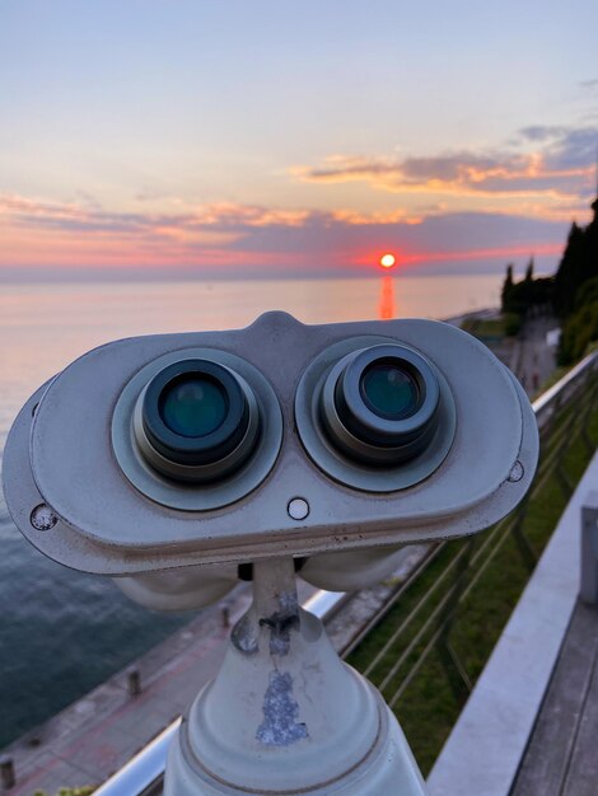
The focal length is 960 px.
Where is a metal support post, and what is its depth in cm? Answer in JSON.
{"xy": [289, 712], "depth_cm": 47.5}
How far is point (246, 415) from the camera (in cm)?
43.0
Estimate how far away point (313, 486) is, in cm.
43.6
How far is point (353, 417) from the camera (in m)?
0.431
